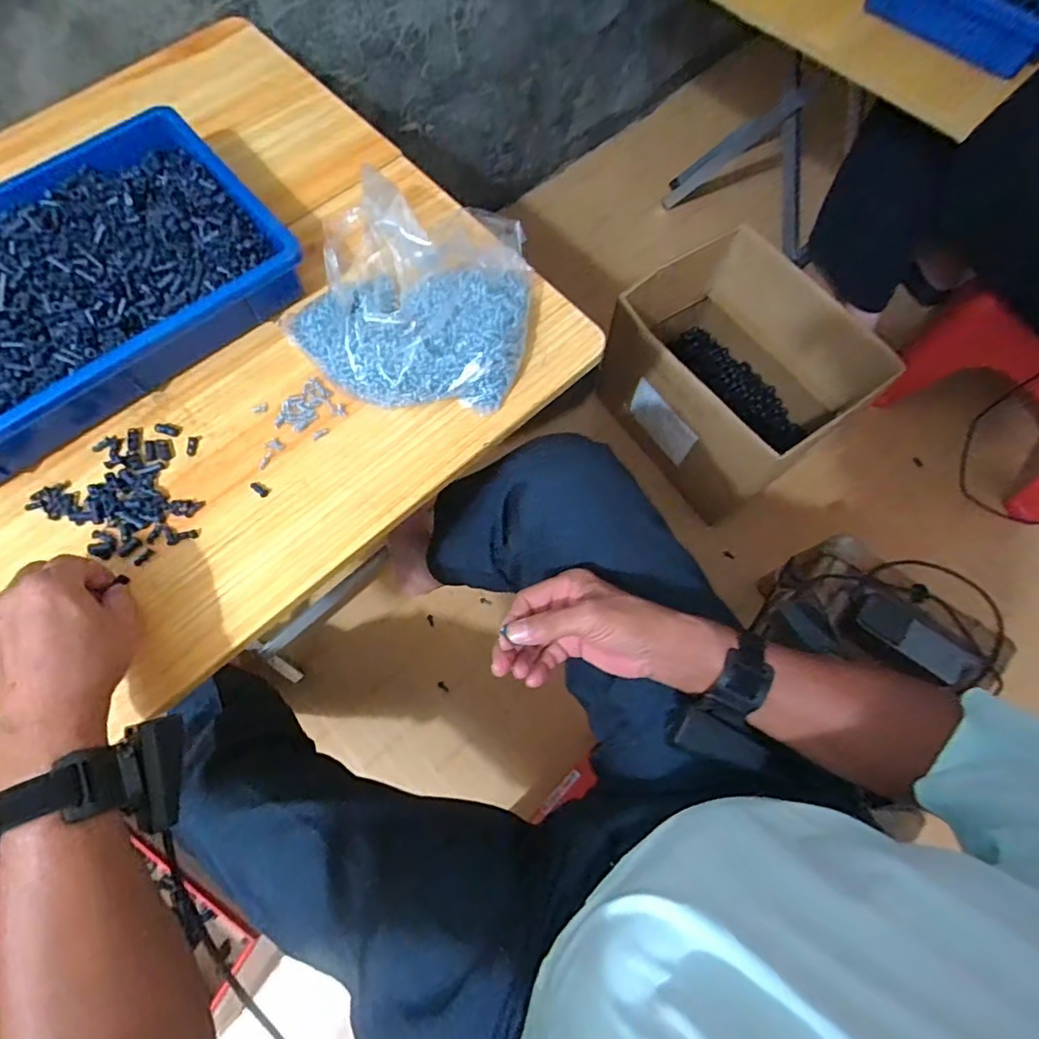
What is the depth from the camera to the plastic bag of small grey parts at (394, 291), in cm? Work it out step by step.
Edges: (289, 317), (509, 394)
Actual size across the line of sight ≈ 20.5 cm
Size in the image = √((509 - 289)² + (394 - 317)²) = 233 px
Focal length ≈ 540 px
Depth = focal length · actual size / size in the image = 540 · 20.5 / 233 = 47.5 cm
